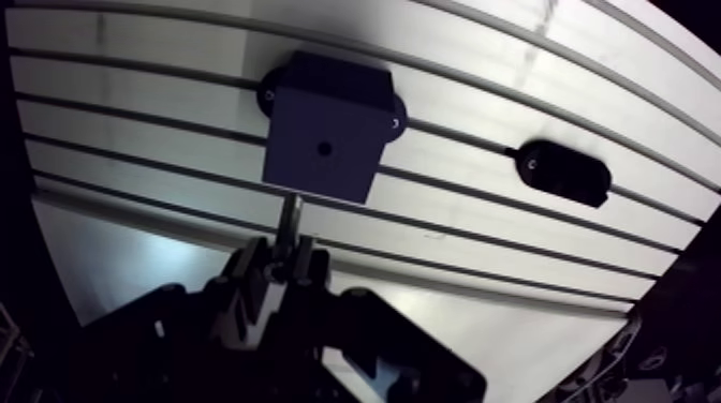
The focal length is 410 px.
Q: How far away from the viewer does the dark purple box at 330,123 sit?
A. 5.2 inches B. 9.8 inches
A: B
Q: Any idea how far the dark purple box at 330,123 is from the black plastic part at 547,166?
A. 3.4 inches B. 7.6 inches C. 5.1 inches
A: B
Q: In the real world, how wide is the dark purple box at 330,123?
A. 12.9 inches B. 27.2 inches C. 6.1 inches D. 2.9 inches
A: D
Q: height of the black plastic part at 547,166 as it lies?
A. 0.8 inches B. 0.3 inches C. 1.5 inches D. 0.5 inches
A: C
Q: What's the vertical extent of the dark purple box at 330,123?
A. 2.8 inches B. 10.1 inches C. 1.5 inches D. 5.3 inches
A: A
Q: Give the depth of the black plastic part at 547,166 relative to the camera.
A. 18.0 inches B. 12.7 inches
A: B
